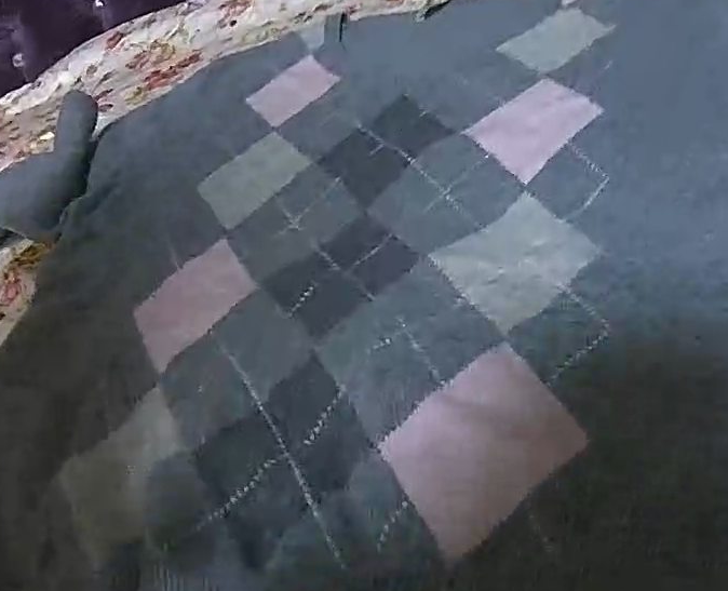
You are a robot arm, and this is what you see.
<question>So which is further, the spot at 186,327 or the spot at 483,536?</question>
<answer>the spot at 186,327</answer>
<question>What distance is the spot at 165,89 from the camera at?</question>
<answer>58.2 cm</answer>
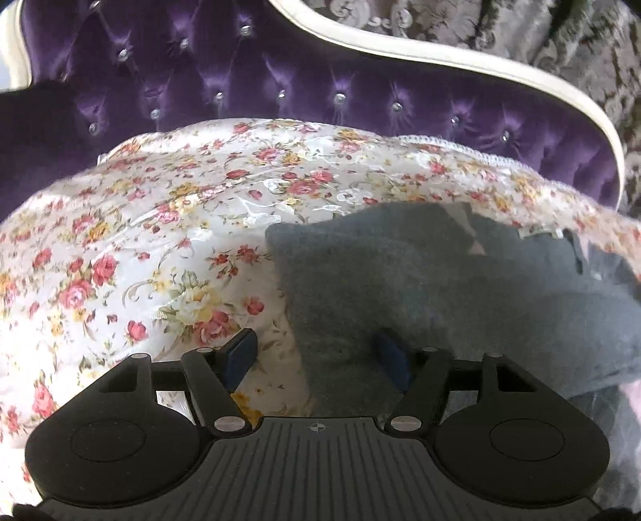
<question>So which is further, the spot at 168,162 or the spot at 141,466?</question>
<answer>the spot at 168,162</answer>
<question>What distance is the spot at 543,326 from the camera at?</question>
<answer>15.9 cm</answer>
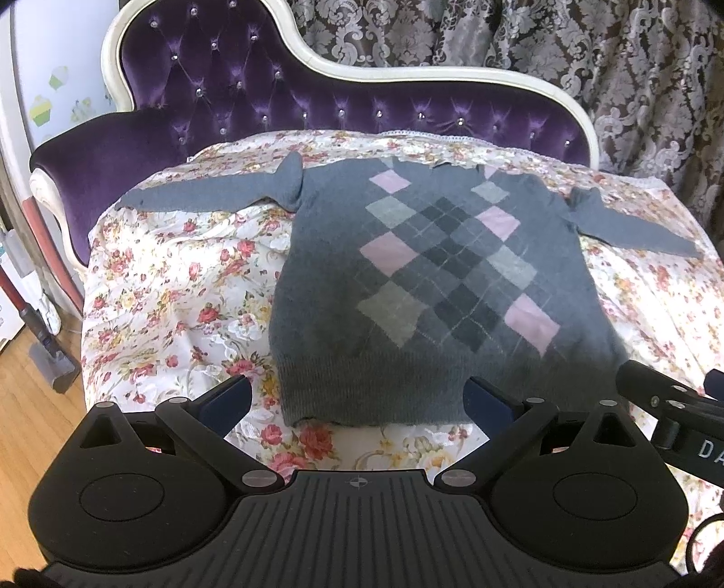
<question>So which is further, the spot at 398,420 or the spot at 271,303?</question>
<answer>the spot at 271,303</answer>
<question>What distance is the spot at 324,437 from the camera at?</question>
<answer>21.3 cm</answer>
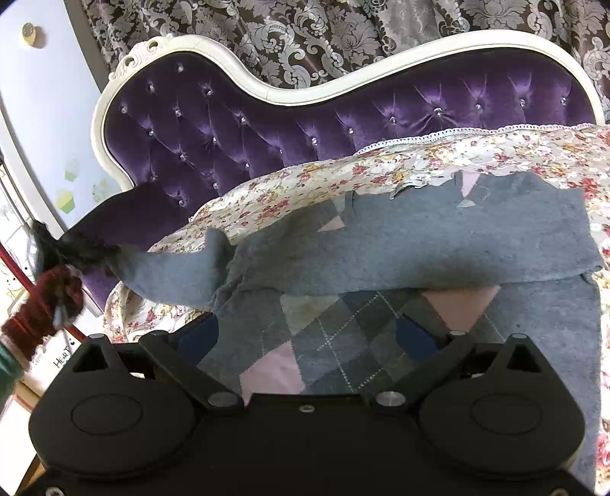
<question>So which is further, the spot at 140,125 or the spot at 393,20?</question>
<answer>the spot at 140,125</answer>
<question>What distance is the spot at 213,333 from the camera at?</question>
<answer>11.9 cm</answer>
